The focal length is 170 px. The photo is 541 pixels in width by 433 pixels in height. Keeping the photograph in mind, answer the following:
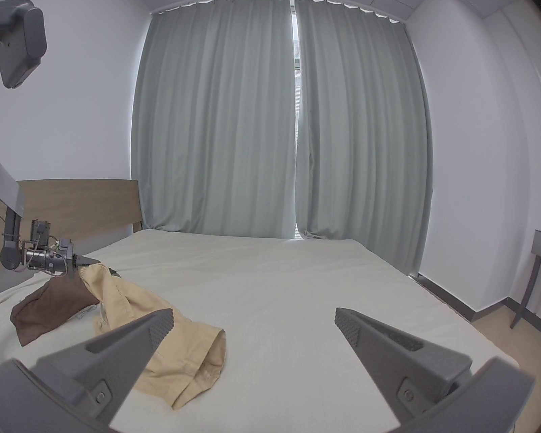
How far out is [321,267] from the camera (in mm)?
911

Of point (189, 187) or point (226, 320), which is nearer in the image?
point (226, 320)

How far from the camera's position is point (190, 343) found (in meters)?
0.296

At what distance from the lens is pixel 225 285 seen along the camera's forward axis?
2.218 ft

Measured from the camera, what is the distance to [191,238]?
1.306 metres

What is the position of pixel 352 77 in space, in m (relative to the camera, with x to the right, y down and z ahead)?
(0.743, -1.214, 1.240)

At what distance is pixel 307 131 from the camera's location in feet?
4.329

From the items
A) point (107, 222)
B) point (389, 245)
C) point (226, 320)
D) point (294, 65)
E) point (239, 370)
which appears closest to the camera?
point (239, 370)

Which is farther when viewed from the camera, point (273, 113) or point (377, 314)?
point (273, 113)

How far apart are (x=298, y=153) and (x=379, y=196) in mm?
795

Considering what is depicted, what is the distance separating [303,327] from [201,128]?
151.1 cm

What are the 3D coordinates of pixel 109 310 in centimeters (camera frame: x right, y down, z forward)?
(-37.6, 22.0, 27.6)

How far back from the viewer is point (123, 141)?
1.194 metres

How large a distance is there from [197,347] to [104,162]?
155.2cm

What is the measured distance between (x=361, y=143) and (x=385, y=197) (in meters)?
0.501

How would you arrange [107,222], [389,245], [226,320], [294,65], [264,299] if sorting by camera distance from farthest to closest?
1. [389,245]
2. [294,65]
3. [107,222]
4. [264,299]
5. [226,320]

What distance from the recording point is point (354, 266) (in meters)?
0.929

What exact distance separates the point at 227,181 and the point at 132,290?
1159 millimetres

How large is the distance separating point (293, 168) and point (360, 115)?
75.6 centimetres

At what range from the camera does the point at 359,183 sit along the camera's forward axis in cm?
140.9

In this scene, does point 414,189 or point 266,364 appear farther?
point 414,189

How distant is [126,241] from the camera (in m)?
1.049

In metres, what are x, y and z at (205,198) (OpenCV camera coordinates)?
(-0.555, -0.159, 1.444)
